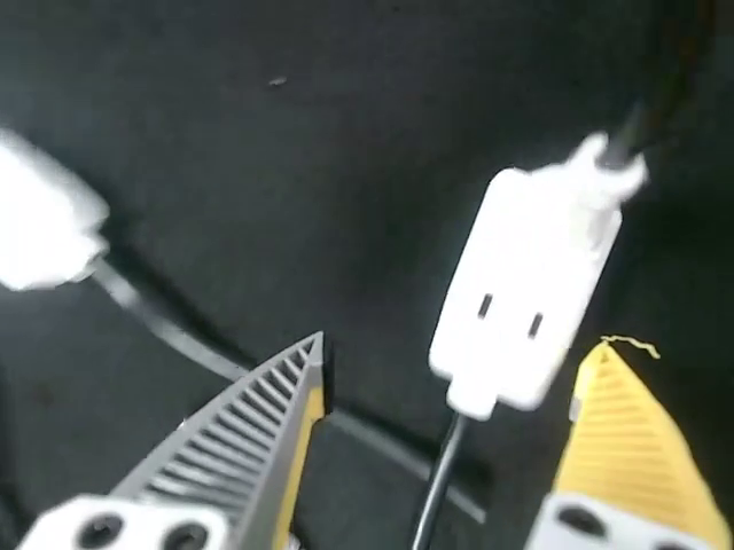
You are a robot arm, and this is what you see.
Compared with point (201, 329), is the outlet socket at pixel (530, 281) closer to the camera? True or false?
True
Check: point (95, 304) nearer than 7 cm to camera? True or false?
False
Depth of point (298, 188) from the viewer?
14.5 cm
